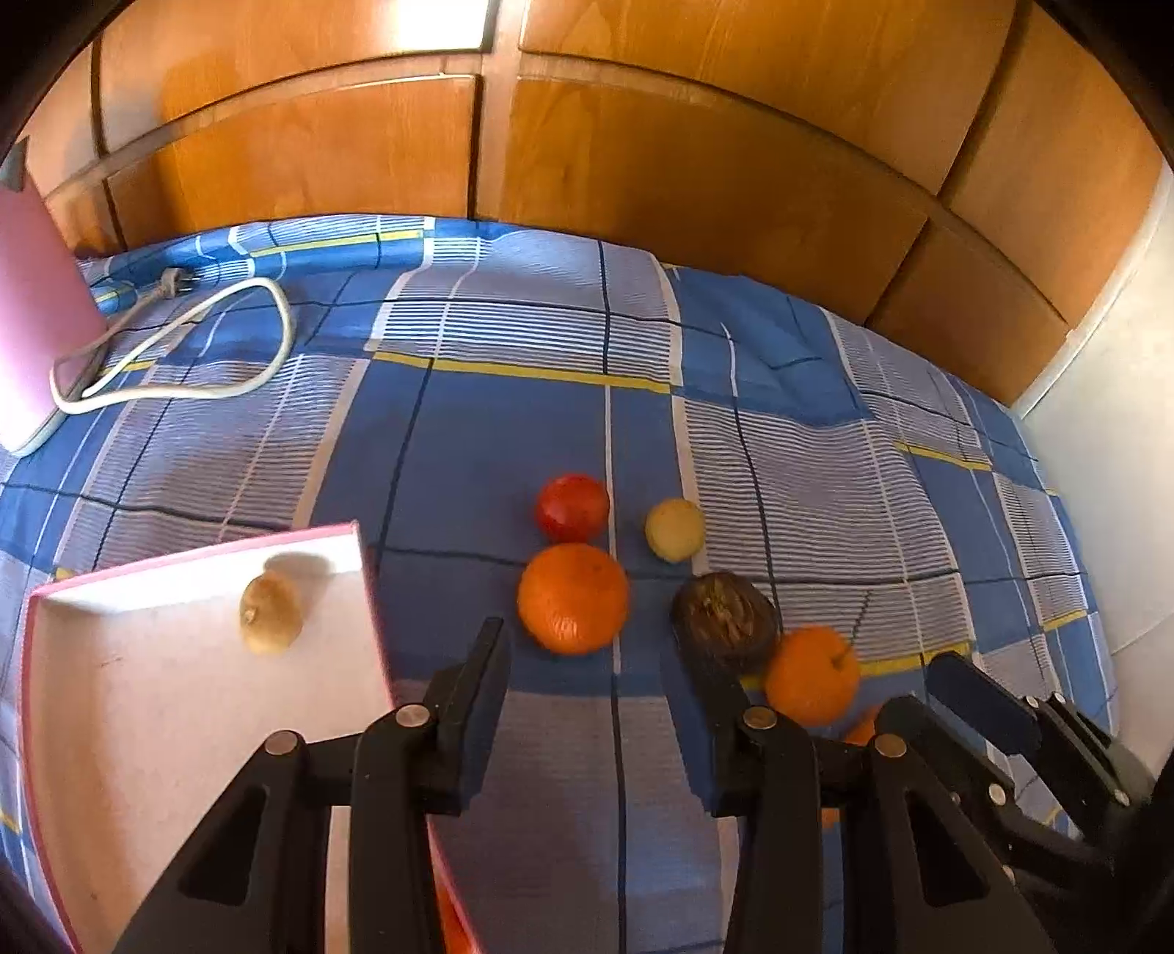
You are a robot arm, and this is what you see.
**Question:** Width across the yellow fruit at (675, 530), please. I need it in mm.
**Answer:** 26 mm

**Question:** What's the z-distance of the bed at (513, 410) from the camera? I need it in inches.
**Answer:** 8.5 in

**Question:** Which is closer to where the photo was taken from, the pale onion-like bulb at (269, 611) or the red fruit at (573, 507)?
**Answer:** The pale onion-like bulb

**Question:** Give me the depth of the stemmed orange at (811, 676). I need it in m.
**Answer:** 0.144 m

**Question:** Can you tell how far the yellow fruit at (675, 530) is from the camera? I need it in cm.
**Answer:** 18.0 cm

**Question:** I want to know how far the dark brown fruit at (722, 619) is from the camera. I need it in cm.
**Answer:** 15.8 cm

